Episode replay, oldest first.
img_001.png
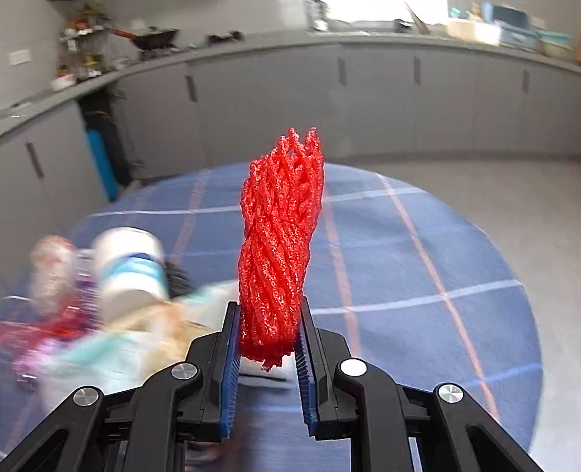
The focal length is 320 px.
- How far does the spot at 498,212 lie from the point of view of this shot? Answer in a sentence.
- The camera sees the spot at 498,212 at a depth of 1.38m.
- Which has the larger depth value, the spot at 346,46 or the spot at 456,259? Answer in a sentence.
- When the spot at 346,46 and the spot at 456,259 are compared by camera distance, the farther is the spot at 346,46.
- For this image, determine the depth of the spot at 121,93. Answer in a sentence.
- Seen from the camera, the spot at 121,93 lies at a depth of 1.52m.
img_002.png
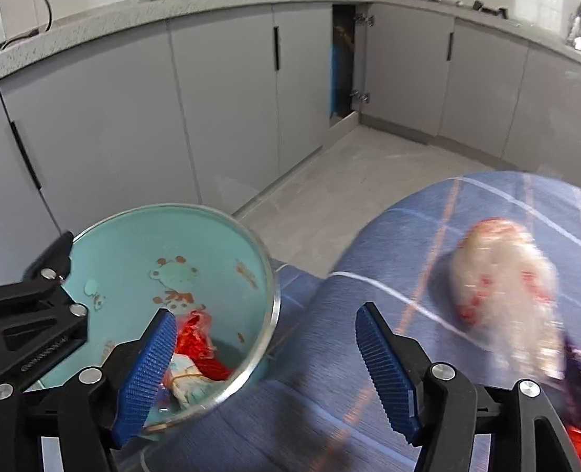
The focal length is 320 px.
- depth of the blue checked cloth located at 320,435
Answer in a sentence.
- From the lens, the blue checked cloth located at 320,435 is about 0.14m away.
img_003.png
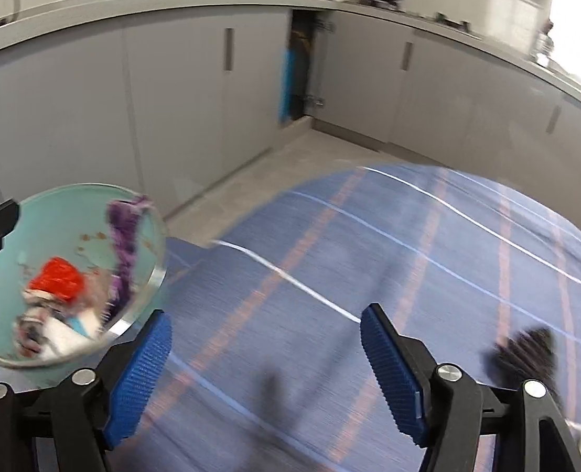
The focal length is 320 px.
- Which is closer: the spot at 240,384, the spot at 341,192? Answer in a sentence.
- Checking the spot at 240,384 against the spot at 341,192, the one with less depth is the spot at 240,384.
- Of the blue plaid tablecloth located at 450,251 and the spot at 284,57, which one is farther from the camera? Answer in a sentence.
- As for the spot at 284,57 and the blue plaid tablecloth located at 450,251, the farther away is the spot at 284,57.
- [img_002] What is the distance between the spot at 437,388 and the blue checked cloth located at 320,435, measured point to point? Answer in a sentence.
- Going straight from the spot at 437,388 to the blue checked cloth located at 320,435 covers 0.09m.
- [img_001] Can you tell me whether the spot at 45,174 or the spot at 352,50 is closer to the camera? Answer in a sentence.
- For the spot at 45,174 versus the spot at 352,50, closer to the camera is the spot at 45,174.
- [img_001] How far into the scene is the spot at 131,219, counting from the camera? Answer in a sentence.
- The depth of the spot at 131,219 is 0.42m.
